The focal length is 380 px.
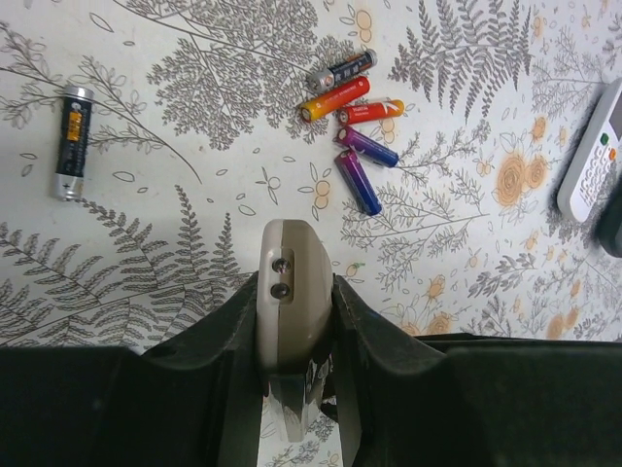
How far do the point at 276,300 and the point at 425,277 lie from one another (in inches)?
8.20

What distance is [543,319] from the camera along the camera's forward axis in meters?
0.413

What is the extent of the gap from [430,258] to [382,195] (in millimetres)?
73

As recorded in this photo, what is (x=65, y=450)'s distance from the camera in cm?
2.9

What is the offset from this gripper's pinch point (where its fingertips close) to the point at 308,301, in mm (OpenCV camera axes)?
(3, -1, -47)

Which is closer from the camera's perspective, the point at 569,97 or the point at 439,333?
the point at 439,333

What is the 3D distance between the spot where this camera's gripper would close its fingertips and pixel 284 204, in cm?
6.8

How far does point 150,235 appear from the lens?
0.565 feet

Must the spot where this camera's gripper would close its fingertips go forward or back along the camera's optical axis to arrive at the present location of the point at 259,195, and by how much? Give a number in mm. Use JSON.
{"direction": "forward", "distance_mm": 49}

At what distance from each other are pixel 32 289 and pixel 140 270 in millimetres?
41

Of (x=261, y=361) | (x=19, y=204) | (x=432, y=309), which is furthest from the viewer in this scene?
(x=432, y=309)

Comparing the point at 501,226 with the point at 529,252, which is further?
the point at 529,252

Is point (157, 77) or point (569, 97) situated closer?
point (157, 77)

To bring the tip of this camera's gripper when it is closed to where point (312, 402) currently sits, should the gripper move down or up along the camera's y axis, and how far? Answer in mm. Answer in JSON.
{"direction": "down", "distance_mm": 37}

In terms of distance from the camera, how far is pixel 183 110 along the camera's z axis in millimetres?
169

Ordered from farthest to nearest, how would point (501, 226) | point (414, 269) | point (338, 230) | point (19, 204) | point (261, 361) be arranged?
point (501, 226) → point (414, 269) → point (338, 230) → point (19, 204) → point (261, 361)

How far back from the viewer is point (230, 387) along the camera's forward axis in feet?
0.225

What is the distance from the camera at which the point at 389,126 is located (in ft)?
0.776

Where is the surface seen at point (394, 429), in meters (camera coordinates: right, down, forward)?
(0.013, 0.028, 0.055)

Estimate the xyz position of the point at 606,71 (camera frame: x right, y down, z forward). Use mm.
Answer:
(303, -165, 377)

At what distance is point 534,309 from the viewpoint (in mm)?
395

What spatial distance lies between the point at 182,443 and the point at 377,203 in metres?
0.193

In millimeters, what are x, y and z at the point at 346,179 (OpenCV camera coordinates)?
(26, -34, 226)

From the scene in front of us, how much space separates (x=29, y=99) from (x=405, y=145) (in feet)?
0.656

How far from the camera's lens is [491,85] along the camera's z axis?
0.282 m

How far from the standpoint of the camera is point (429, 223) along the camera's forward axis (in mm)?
275

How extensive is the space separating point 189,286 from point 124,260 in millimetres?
33
